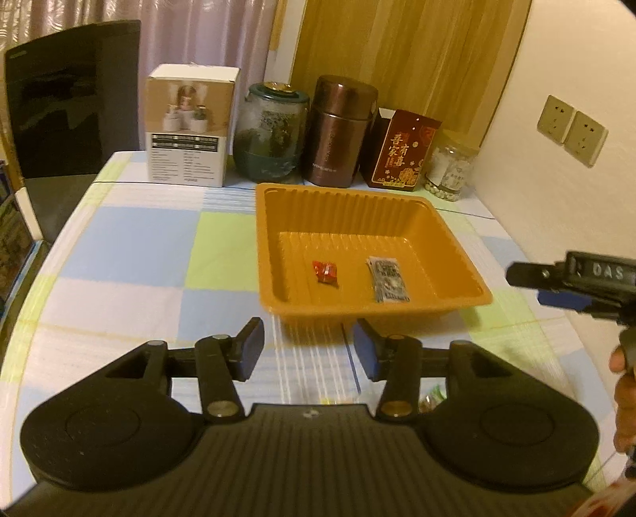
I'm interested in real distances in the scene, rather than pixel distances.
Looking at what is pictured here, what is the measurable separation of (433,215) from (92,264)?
474 mm

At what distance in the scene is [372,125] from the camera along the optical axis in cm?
53.2

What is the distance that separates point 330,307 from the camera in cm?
25.5

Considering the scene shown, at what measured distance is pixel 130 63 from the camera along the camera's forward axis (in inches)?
22.15

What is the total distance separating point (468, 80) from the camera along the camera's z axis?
1.681 feet

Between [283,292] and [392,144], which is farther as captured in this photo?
[392,144]

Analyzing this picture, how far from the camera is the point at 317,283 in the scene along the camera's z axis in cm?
35.9

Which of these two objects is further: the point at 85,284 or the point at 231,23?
the point at 231,23

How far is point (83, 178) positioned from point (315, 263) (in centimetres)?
64.0

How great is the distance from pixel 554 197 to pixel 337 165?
0.453 metres

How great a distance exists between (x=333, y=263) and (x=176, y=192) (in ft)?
0.893

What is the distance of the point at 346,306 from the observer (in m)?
0.260

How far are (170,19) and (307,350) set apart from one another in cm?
138.1

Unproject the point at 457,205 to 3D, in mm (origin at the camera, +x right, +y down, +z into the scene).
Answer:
(330, -102, 601)

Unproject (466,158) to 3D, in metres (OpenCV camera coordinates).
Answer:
(0.328, -0.196, 0.542)

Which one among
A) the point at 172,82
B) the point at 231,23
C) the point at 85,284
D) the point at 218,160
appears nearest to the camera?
the point at 85,284

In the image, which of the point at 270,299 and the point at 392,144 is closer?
the point at 270,299

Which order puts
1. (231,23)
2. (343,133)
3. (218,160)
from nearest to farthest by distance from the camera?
(218,160)
(343,133)
(231,23)

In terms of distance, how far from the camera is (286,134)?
0.445m

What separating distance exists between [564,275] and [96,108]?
787 millimetres

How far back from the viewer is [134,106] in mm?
663

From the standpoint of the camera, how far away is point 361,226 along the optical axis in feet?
1.434

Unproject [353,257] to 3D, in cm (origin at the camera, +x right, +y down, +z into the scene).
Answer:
(5.9, 0.9, 40.6)
